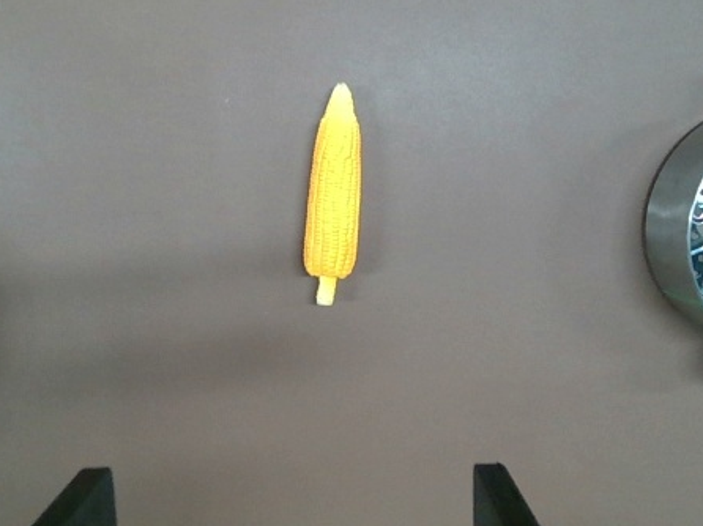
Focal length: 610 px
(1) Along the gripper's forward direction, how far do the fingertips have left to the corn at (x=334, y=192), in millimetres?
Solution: Around 403 millimetres.
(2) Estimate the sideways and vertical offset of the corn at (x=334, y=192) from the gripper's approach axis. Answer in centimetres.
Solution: 1.3 centimetres right and 6.7 centimetres up.
